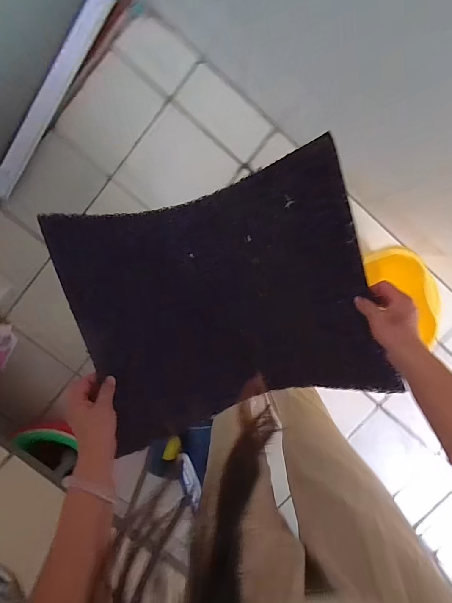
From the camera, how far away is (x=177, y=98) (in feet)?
3.272

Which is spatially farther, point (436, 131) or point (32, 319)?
point (32, 319)

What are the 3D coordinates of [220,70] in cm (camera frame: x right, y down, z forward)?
(-1.8, -72.9, 102.1)

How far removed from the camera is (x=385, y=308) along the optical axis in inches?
17.74

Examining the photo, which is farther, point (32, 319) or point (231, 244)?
point (32, 319)

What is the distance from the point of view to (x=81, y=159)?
1030 mm

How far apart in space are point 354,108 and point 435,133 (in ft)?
0.775

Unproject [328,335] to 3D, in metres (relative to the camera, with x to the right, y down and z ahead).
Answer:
(0.173, 0.057, 0.546)

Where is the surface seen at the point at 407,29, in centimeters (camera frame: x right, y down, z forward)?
(45.6, -68.2, 81.1)

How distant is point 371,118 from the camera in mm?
951

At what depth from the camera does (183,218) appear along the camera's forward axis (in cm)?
65.4

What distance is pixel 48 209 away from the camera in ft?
3.291

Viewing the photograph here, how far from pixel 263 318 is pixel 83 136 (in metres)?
0.853

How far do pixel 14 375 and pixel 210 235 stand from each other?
0.971 meters

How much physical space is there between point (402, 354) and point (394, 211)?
2.573ft

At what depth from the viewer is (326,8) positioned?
0.853 metres

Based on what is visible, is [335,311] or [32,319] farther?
[32,319]

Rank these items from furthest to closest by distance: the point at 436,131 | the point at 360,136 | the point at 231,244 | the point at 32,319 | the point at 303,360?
1. the point at 32,319
2. the point at 360,136
3. the point at 436,131
4. the point at 231,244
5. the point at 303,360

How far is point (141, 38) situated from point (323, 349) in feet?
3.517

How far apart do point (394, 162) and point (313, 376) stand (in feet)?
2.532

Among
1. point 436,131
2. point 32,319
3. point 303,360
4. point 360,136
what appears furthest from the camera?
point 32,319

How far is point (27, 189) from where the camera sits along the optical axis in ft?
3.308

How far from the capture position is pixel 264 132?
101.8 centimetres
